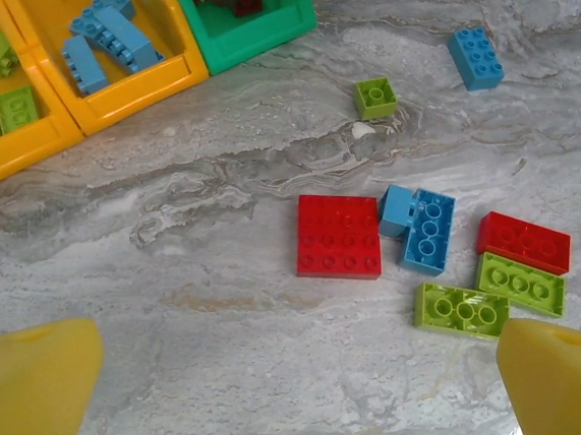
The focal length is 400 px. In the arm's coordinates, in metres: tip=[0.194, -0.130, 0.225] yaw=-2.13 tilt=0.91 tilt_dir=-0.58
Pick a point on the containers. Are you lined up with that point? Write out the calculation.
Containers: at (140, 100)
Going straight down, the gripper lands at: (290, 374)
Offset right in the image ≈ -0.131 m
Offset up in the image ≈ 0.215 m
Image right, in the arm's axes = (cos(yaw), sin(yaw)) = (cos(-2.13), sin(-2.13)) = (-0.531, -0.848)
Image up, in the arm's axes = (-sin(yaw), cos(yaw)) = (0.848, -0.531)
Move = offset right × image right + offset up × image up = -0.131 × (-0.531, -0.848) + 0.215 × (0.848, -0.531) = (0.252, -0.003) m
New position = tip + move = (0.194, -0.130) + (0.252, -0.003) = (0.446, -0.133) m
Distance to move = √(0.252² + (-0.003)²) = 0.252 m
Lined up (within 0.02 m)? 0.252 ≥ 0.02, so no
